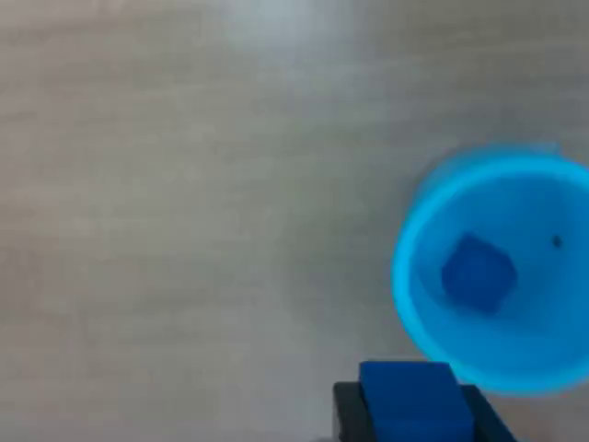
How far is the surface at x=421, y=321 from where the picture was taken (mm)?
Answer:
Approximately 245 mm
Find the depth of the dark blue cube at pixel x=413, y=401. I need it in mm.
Answer:
Approximately 143 mm
Estimate depth: the surface at x=221, y=214. I need it in mm.
Answer:
Approximately 318 mm
Please report the distance between the lens and the surface at x=201, y=258. I need it in mm.
Answer:
Approximately 328 mm
Depth of the surface at x=287, y=209 from the viewer (mm)?
Answer:
Approximately 311 mm
What distance separates the surface at x=241, y=253 from the camera (mm)?
Answer:
Approximately 323 mm
